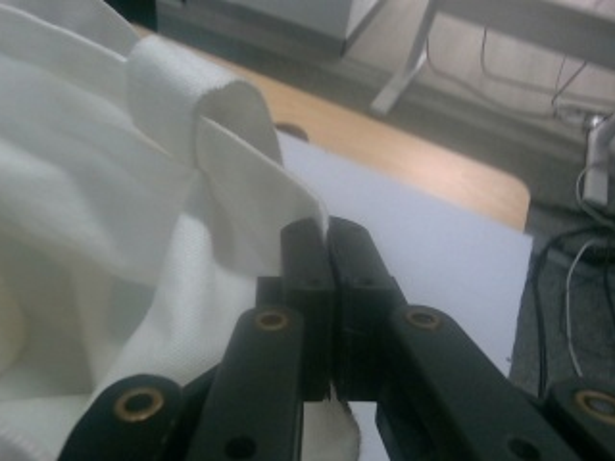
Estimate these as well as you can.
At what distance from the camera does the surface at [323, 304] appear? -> 7.9 centimeters
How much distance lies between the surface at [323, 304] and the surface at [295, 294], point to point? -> 0.6 centimeters
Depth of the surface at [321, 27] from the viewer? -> 167.3 centimeters
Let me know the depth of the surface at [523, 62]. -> 187.7 centimeters
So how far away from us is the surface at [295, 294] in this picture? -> 7.9 centimeters
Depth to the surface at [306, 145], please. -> 40.7 centimeters
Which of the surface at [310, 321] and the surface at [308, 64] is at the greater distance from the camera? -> the surface at [308, 64]
